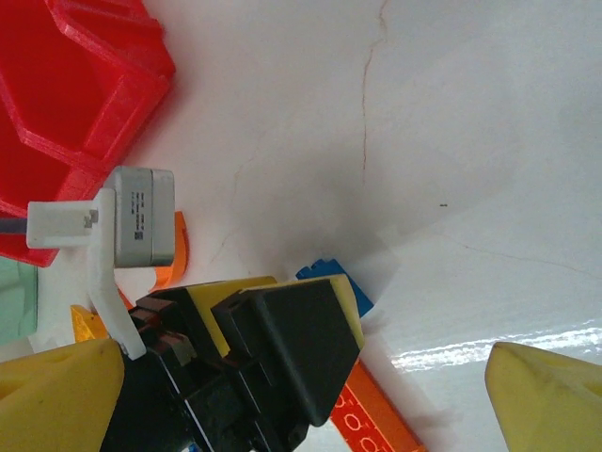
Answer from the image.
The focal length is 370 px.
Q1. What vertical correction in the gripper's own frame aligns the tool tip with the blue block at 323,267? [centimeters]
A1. Go 5.0cm down.

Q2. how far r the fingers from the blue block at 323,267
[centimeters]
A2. Estimated at 12.9cm.

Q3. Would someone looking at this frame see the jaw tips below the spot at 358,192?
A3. Yes.

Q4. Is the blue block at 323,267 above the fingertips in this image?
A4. Yes.

